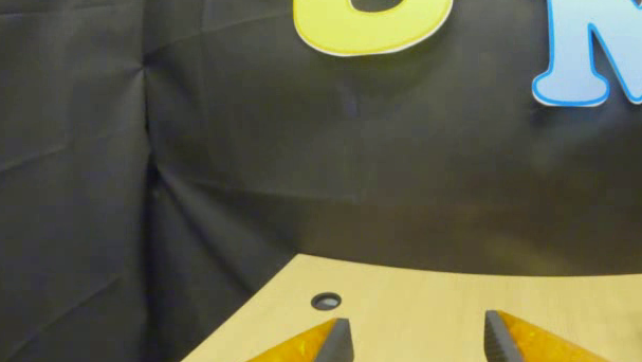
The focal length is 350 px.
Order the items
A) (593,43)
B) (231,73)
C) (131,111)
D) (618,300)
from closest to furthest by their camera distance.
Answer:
(593,43)
(618,300)
(231,73)
(131,111)

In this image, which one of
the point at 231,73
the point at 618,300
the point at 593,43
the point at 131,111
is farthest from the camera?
the point at 131,111

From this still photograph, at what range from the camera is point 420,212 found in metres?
0.59

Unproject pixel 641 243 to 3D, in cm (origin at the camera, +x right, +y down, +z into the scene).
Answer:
(56.0, 14.1, 39.4)

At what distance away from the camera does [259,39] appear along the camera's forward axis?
629 millimetres

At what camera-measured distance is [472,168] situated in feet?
1.68

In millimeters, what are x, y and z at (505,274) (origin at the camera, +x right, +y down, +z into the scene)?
(337, 208, 549)

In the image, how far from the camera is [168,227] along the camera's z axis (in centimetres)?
92.8

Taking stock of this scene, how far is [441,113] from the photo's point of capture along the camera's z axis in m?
0.51

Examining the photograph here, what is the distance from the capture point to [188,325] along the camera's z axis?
959 millimetres

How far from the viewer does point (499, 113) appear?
18.11 inches

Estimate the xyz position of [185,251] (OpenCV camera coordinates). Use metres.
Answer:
(-0.419, 0.234, 0.949)

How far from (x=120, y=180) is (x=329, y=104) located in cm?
60.6

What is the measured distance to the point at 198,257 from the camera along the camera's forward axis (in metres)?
0.95

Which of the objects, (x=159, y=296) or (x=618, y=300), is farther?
(x=159, y=296)

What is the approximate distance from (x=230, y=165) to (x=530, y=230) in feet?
2.15

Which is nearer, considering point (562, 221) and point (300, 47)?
point (562, 221)

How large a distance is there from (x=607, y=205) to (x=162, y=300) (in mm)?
1141

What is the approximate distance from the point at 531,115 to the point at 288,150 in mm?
460

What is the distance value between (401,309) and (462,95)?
0.42 meters

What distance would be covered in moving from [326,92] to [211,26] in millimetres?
360

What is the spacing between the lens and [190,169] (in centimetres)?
86.1

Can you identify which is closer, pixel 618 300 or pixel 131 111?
pixel 618 300
